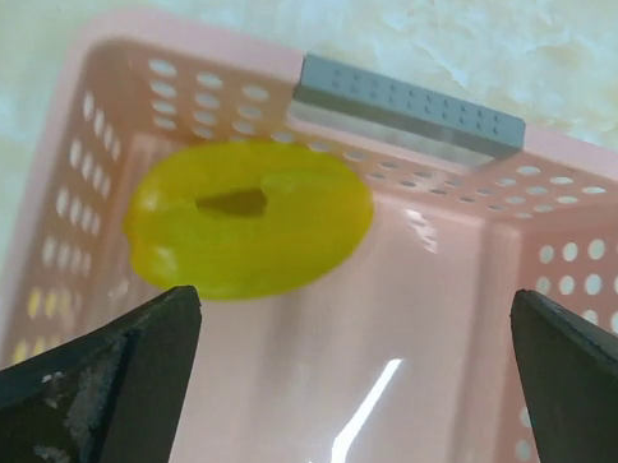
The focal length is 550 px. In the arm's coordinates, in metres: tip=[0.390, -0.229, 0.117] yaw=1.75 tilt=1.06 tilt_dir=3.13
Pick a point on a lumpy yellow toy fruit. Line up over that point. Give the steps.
Lumpy yellow toy fruit: pixel (249, 213)
Going straight down, the gripper lands at: (279, 312)
Offset right in the picture ≈ -0.021 m
Offset up in the picture ≈ 0.033 m
Picture right, in the arm's axes = (cos(yaw), sin(yaw)) = (cos(1.75), sin(1.75)) = (-0.178, 0.984)
Picture up, in the arm's axes = (-sin(yaw), cos(yaw)) = (-0.984, -0.178)
Move = offset right × picture right + offset up × picture up = -0.021 × (-0.178, 0.984) + 0.033 × (-0.984, -0.178) = (-0.029, -0.027) m
Target = tip + move = (0.390, -0.229) + (-0.029, -0.027) = (0.361, -0.256) m
Length of the move = √((-0.029)² + (-0.027)²) = 0.040 m
Lined up before the move (within 0.02 m)? 0.040 ≥ 0.02, so no
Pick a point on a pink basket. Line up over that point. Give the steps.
Pink basket: pixel (355, 402)
Going straight down, the gripper lands at: (279, 312)
Offset right in the picture ≈ 0.035 m
Offset up in the picture ≈ -0.040 m
Picture right, in the arm's axes = (cos(yaw), sin(yaw)) = (cos(1.75), sin(1.75)) = (-0.178, 0.984)
Picture up, in the arm's axes = (-sin(yaw), cos(yaw)) = (-0.984, -0.178)
Move = offset right × picture right + offset up × picture up = 0.035 × (-0.178, 0.984) + (-0.040) × (-0.984, -0.178) = (0.033, 0.042) m
Target = tip + move = (0.390, -0.229) + (0.033, 0.042) = (0.423, -0.187) m
Length of the move = √(0.033² + 0.042²) = 0.053 m
Lined up before the move (within 0.02 m)? 0.053 ≥ 0.02, so no
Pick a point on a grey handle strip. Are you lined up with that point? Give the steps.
Grey handle strip: pixel (344, 89)
Going straight down, the gripper lands at: (279, 312)
Offset right in the picture ≈ 0.002 m
Offset up in the picture ≈ 0.067 m
Picture right, in the arm's axes = (cos(yaw), sin(yaw)) = (cos(1.75), sin(1.75)) = (-0.178, 0.984)
Picture up, in the arm's axes = (-sin(yaw), cos(yaw)) = (-0.984, -0.178)
Move = offset right × picture right + offset up × picture up = 0.002 × (-0.178, 0.984) + 0.067 × (-0.984, -0.178) = (-0.066, -0.010) m
Target = tip + move = (0.390, -0.229) + (-0.066, -0.010) = (0.324, -0.239) m
Length of the move = √((-0.066)² + (-0.010)²) = 0.067 m
Lined up (within 0.02 m)? 0.067 ≥ 0.02, so no
